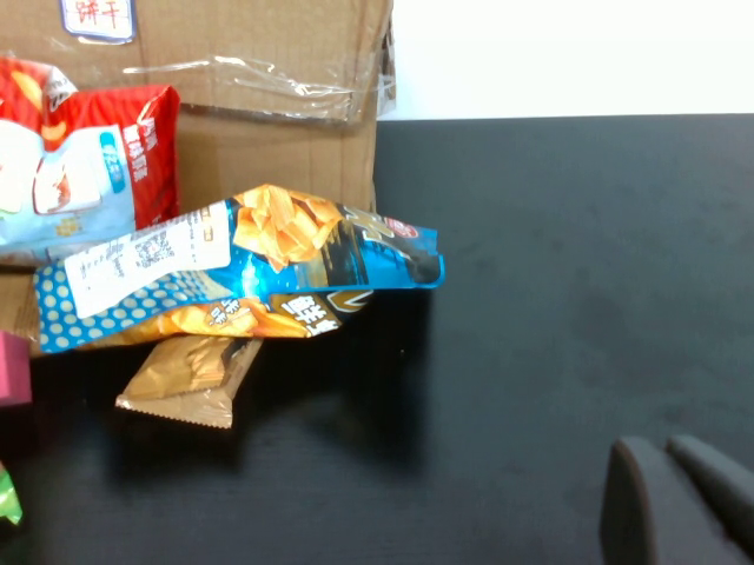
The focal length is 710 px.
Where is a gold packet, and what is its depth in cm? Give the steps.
Position in the image: (190, 379)
Edges: (178, 419), (196, 336)
Size in the image = sqrt((196 - 178)^2 + (419 - 336)^2) = 85 px
True size: about 4.3 cm
Distance = focal length * true size / size in the image = 710 * 4.3 / 85 = 35.9 cm
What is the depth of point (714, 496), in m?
0.095
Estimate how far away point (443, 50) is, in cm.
61.1
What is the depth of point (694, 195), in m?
0.514
